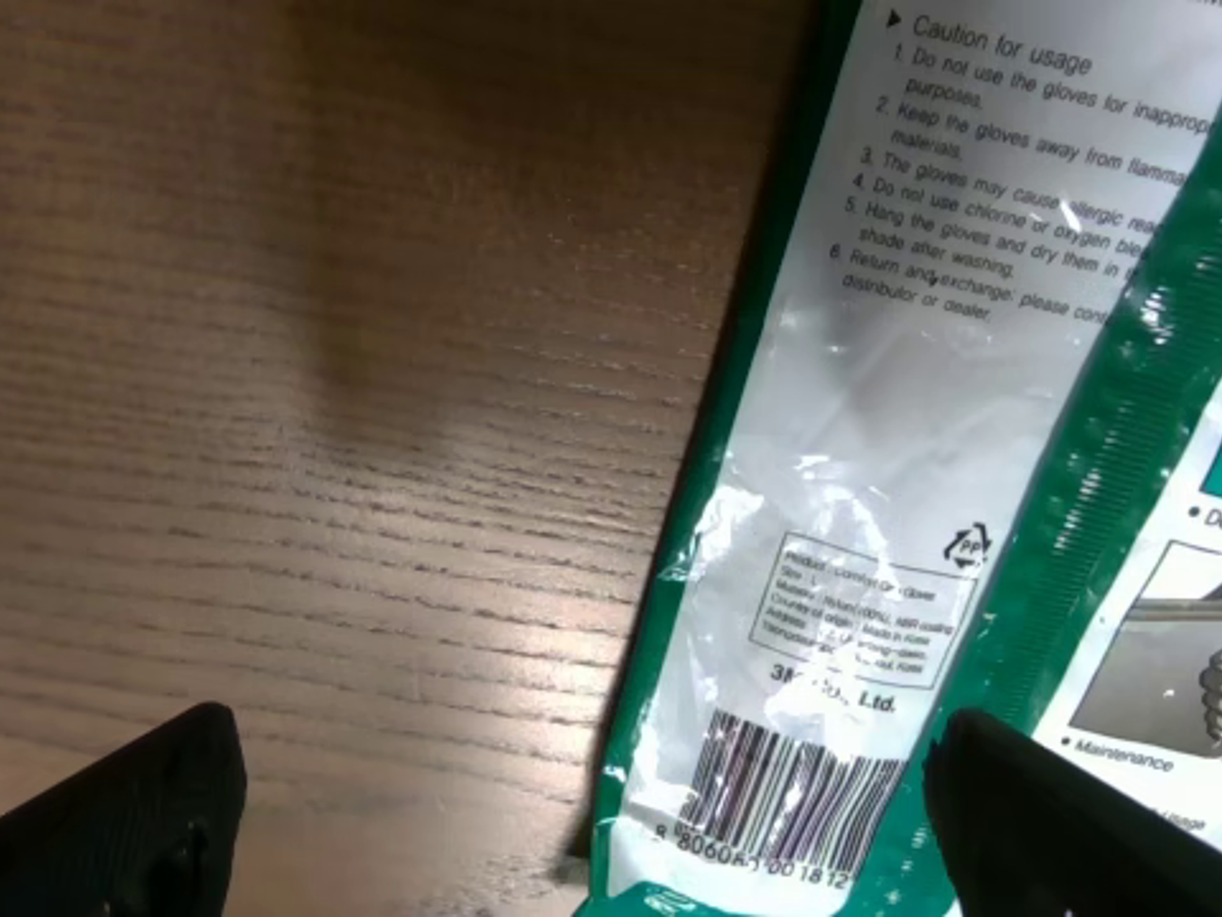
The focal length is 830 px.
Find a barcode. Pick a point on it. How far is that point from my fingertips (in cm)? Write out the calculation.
Where the fingertips would meet: pixel (572, 752), depth ≈ 9.5 cm
Barcode: pixel (787, 803), depth ≈ 15.2 cm
Forward = object depth - fingertip depth = 15.2 - 9.5 = 5.7 cm
Right of the fingertips ≈ 3.9 cm
Down from the fingertips ≈ 3.0 cm
Straight-line distance = √(forward² + right² + down²) = √(5.7² + 3.9² + 3.0²) = 7.5 cm
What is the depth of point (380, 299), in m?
0.131
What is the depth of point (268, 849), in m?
0.169
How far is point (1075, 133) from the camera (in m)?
0.114
